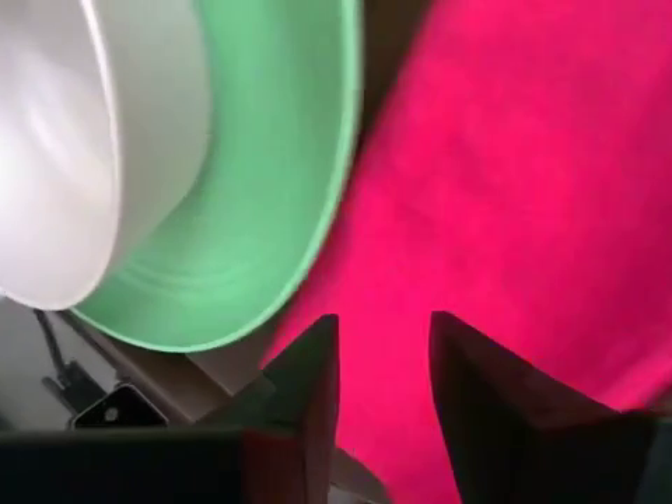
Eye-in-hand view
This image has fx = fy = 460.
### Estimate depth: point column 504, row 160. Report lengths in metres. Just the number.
0.136

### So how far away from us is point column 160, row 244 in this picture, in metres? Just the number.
0.229

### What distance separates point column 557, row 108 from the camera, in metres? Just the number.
0.125

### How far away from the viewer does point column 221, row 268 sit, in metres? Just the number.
0.209

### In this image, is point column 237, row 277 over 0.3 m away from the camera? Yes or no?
No.

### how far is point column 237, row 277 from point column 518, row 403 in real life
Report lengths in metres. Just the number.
0.155

